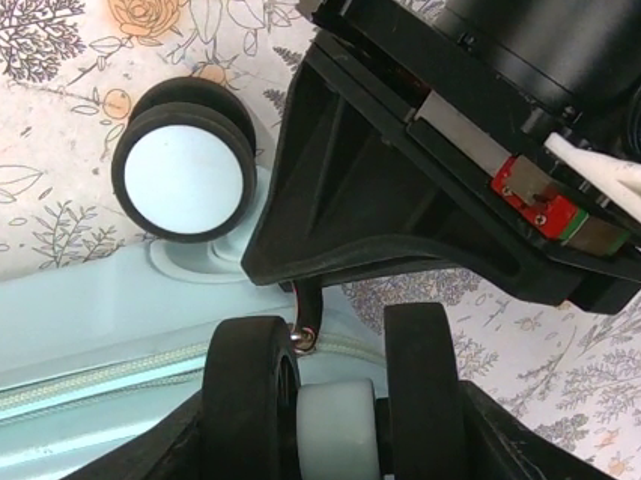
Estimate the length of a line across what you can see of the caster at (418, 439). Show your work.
Actual span ≈ 1.2 cm
Opposite edges: (388, 442), (464, 435)
Apparent span = √((464 − 388)² + (442 − 435)²) = 76 px
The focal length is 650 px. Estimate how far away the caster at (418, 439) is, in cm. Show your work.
Distance from the camera = focal length × actual span ÷ apparent span = 650 × 1.2 ÷ 76 = 10.3 cm
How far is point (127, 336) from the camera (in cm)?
23.0
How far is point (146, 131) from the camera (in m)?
0.237
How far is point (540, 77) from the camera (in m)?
0.144
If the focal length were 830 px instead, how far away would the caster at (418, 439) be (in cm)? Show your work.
Distance from the camera = focal length × actual span ÷ apparent span = 830 × 1.2 ÷ 76 = 13.1 cm
